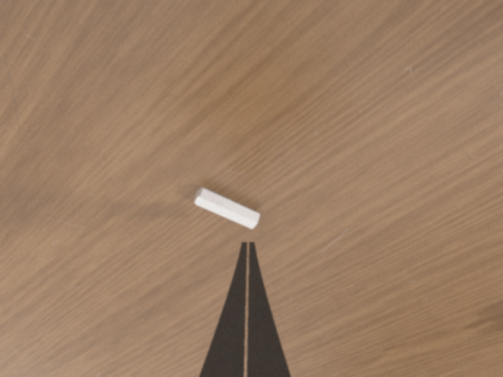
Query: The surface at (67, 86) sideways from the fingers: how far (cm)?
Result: Left 6.8 centimeters.
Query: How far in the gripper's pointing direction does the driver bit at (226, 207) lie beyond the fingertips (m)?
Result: ~0.016 meters.
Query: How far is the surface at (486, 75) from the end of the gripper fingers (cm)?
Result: ~11.3 centimeters.
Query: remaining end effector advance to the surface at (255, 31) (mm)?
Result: ~21 millimeters.
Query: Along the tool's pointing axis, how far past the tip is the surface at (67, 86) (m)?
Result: ~0.022 meters.
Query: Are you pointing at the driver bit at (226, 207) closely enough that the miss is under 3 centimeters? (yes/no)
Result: Yes.
